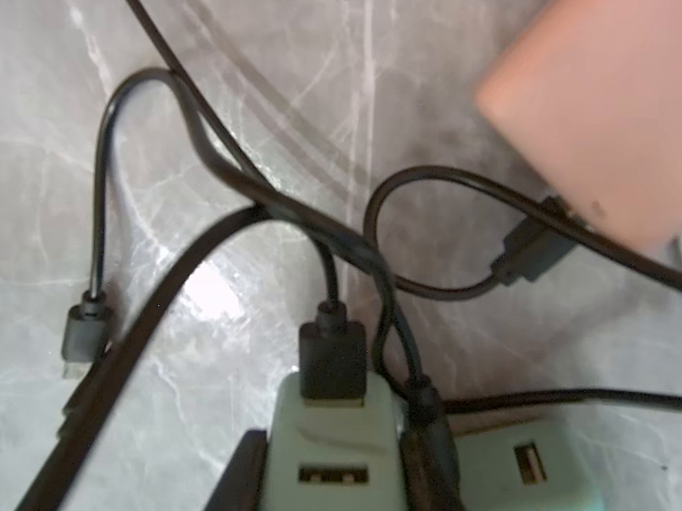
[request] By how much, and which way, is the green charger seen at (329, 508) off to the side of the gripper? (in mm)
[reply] 1 millimetre left
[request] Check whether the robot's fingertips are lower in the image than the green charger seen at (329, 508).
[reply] no
